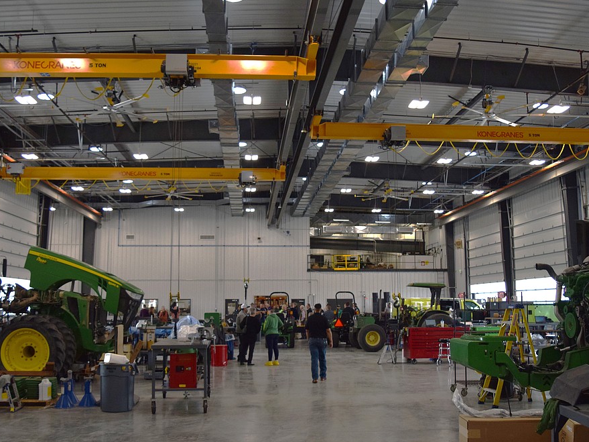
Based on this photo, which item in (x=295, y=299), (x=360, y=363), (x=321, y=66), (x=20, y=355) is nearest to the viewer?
(x=20, y=355)

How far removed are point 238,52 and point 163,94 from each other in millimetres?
2991

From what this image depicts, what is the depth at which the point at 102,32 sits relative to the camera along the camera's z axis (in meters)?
11.1

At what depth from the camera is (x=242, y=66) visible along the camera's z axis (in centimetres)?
961

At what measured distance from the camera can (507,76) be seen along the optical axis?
12.7 meters

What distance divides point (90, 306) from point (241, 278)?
643 inches

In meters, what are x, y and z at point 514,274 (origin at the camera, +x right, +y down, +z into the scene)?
(8.79, 2.14, 21.76)

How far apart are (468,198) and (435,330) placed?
42.3ft

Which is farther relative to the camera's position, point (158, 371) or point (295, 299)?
point (295, 299)

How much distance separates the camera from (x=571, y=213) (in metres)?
17.9

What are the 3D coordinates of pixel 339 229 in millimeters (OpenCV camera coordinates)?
(2448, 446, 29685)

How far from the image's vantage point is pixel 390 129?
12114 mm

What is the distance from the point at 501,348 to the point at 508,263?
1669 cm

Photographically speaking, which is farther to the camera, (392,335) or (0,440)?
(392,335)

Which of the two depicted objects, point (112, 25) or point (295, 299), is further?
point (295, 299)

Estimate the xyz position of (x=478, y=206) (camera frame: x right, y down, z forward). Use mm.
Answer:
(7974, -631, 23664)

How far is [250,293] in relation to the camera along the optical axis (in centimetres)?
2601

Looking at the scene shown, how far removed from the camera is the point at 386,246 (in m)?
31.1

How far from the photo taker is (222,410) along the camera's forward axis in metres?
7.57

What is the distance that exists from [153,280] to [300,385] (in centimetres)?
1726

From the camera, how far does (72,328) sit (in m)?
9.55

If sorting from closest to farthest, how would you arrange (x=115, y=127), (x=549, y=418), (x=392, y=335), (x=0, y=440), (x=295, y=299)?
(x=549, y=418) → (x=0, y=440) → (x=115, y=127) → (x=392, y=335) → (x=295, y=299)

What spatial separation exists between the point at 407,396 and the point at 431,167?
45.6ft
